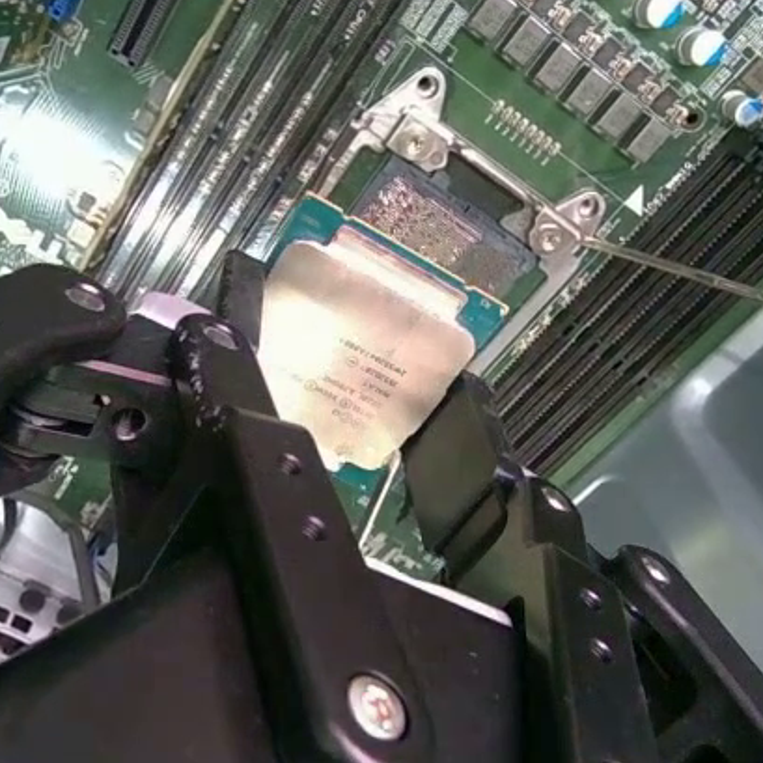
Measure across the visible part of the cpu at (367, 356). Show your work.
Physical span ≈ 4.2 cm
Endpoints: (263, 296), (440, 399)
Apparent span = √((440 - 263)² + (399 - 296)²) = 205 px
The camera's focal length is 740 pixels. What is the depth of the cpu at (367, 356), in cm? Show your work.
Depth = focal length × physical span / apparent span = 740 × 4.2 / 205 = 15.2 cm
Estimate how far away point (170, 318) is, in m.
0.123
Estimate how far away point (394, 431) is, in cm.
15.3
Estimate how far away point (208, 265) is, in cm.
21.5
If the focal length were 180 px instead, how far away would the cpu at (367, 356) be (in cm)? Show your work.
Depth = focal length × physical span / apparent span = 180 × 4.2 / 205 = 3.7 cm
